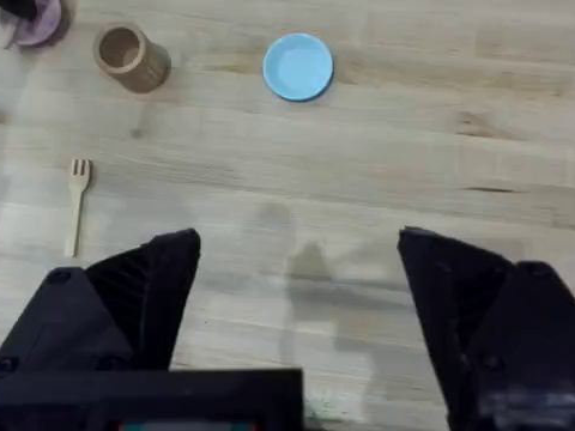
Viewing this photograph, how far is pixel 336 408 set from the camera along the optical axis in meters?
0.468

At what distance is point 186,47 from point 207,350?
350 millimetres

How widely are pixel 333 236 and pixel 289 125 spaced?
137mm

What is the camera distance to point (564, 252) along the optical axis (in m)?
0.463

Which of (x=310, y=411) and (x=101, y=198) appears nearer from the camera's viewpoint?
(x=310, y=411)

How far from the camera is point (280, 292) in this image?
484 millimetres

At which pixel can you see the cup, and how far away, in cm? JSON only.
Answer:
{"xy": [129, 54], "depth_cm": 49.7}

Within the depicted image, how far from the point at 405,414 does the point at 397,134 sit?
0.302 meters

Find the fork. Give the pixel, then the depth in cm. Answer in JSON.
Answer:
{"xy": [76, 206], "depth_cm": 51.1}

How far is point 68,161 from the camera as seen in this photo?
51.7cm

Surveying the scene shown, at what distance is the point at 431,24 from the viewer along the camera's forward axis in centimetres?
49.6

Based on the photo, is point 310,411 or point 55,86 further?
point 55,86

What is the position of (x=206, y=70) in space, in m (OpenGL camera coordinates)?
(-0.095, 0.171, -0.514)

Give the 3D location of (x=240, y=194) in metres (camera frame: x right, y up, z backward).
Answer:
(-0.053, 0.024, -0.497)

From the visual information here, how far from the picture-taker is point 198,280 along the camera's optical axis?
0.491 m

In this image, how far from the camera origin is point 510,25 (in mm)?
489

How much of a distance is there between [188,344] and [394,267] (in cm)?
24.1

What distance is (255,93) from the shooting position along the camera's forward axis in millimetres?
506

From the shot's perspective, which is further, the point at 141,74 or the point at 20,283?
the point at 20,283
